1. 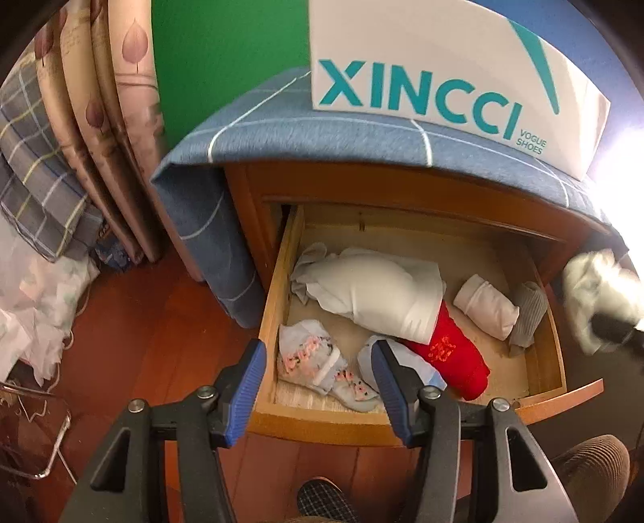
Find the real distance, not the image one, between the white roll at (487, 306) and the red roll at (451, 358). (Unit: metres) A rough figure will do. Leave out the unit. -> 0.09
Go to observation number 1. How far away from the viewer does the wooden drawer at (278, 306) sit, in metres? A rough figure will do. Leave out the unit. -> 0.26
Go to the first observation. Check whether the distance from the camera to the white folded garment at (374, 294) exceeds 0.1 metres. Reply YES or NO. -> YES
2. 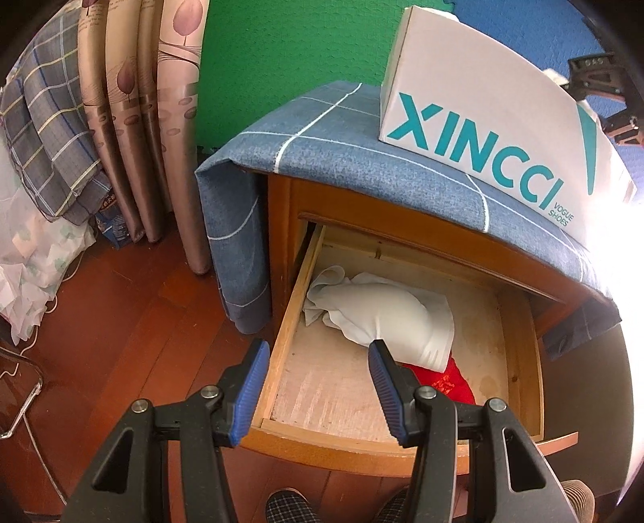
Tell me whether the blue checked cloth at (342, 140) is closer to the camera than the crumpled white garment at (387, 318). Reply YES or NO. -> YES
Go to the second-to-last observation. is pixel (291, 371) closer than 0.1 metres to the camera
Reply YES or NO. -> NO
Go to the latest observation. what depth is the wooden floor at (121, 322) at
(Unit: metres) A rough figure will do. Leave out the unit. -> 0.49
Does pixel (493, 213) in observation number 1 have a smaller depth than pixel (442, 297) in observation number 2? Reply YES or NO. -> YES
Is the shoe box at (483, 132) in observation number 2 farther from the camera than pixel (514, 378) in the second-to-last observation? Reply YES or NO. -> NO
